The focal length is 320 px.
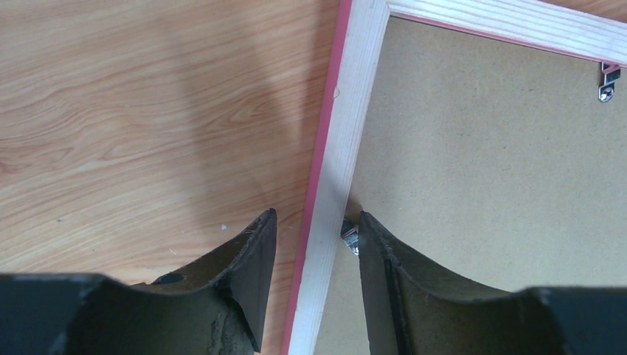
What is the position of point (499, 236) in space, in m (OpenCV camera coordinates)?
(0.101, 0.031, 0.178)

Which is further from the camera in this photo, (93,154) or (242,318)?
(93,154)

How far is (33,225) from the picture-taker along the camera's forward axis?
5.38 inches

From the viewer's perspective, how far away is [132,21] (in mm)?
114

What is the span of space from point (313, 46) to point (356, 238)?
3.64 inches

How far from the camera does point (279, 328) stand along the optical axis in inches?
7.33

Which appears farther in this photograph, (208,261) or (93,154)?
(93,154)

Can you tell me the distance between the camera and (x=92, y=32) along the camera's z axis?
0.113 metres

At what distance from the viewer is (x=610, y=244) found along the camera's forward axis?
7.61 inches

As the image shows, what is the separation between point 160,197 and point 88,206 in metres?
0.030

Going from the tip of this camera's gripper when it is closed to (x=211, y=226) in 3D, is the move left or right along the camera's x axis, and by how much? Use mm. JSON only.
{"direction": "left", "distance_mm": 50}

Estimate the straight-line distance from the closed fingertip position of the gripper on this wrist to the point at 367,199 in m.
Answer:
0.028

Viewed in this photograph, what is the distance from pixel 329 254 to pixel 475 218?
0.081m

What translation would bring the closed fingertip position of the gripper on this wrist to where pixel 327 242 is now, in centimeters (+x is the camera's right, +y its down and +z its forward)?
(0.5, 1.3, 0.8)

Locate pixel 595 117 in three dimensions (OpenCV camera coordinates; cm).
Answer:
(13.7, -3.1, 15.7)

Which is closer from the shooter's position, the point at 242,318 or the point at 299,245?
the point at 242,318

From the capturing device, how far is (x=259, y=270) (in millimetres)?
95

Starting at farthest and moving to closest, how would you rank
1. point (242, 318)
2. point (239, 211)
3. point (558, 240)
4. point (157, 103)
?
point (558, 240), point (239, 211), point (157, 103), point (242, 318)

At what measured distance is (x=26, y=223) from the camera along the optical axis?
0.136m

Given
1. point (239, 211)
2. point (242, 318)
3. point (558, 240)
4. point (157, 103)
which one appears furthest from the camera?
point (558, 240)

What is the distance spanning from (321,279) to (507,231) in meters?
0.108

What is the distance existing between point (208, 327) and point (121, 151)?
10.6 centimetres

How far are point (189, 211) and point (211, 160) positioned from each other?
0.027 meters

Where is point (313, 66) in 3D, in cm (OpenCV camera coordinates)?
(-0.3, -4.7, 13.2)

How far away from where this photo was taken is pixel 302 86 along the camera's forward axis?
13.4cm

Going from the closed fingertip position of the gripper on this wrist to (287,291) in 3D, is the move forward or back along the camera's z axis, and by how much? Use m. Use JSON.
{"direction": "forward", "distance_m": 0.027}

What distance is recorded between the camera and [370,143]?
14.6 cm
